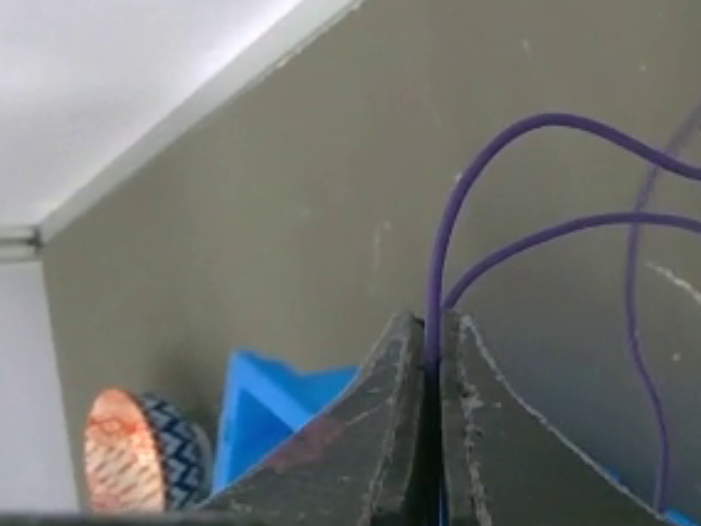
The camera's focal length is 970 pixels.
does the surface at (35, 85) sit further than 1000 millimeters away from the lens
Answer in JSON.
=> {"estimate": false}
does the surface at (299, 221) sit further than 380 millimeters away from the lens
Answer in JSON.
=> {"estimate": true}
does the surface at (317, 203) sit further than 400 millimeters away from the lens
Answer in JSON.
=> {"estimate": true}
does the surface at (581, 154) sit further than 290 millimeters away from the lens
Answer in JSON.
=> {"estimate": true}
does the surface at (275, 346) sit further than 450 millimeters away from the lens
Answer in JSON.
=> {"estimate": true}
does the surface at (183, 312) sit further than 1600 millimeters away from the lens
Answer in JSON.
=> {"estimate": false}
